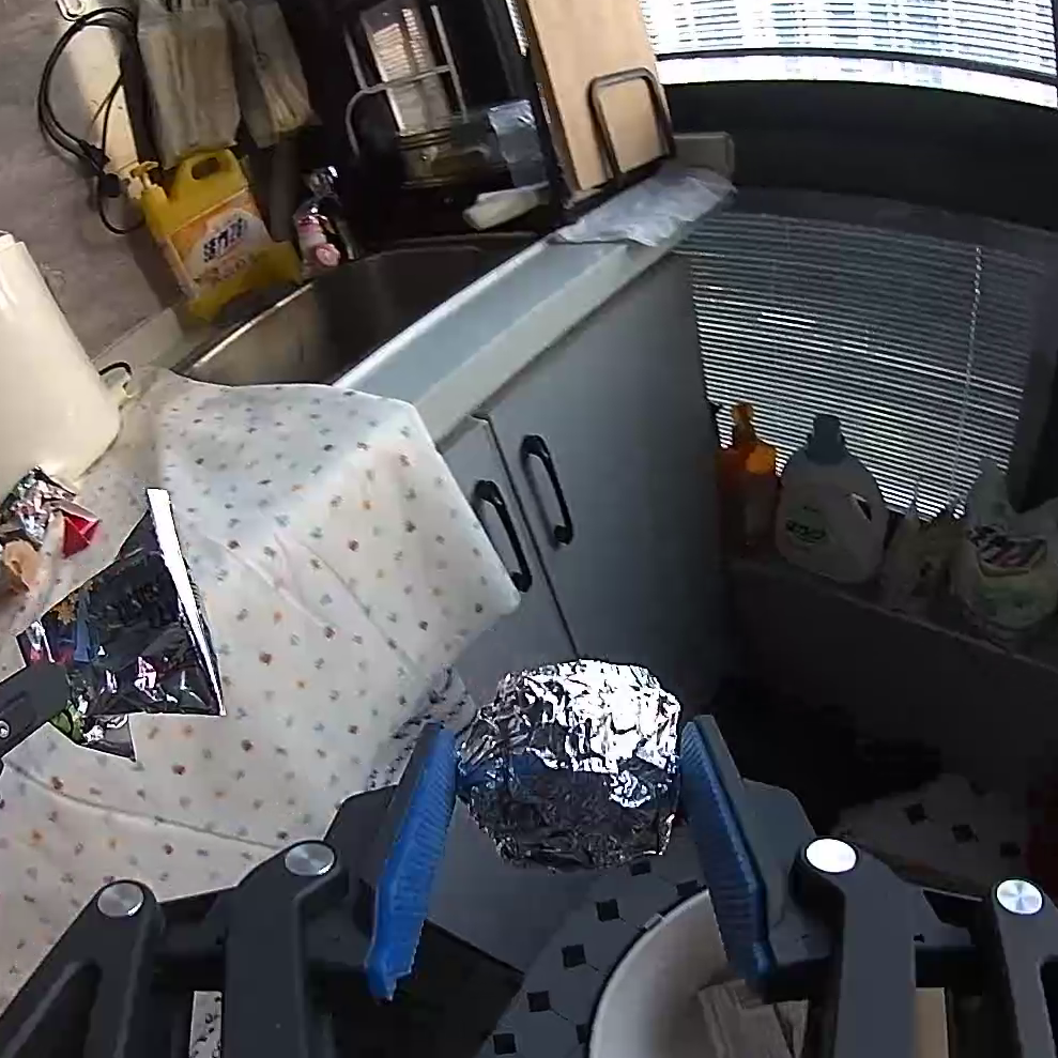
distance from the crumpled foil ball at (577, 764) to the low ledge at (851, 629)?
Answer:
93.4cm
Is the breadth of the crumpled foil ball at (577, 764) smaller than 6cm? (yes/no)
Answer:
yes
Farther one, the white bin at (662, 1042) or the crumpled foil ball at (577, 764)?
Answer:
the white bin
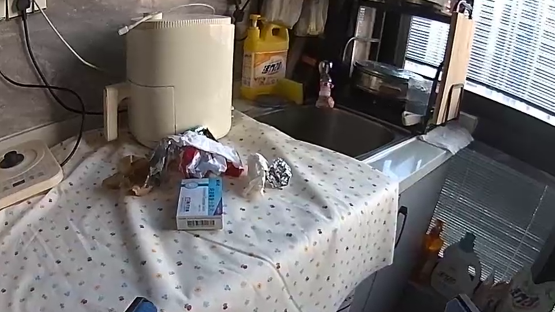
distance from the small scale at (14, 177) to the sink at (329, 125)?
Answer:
82.2cm
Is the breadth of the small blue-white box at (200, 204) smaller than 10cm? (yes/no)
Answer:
yes
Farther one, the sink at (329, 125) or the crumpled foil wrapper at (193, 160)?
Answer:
the sink
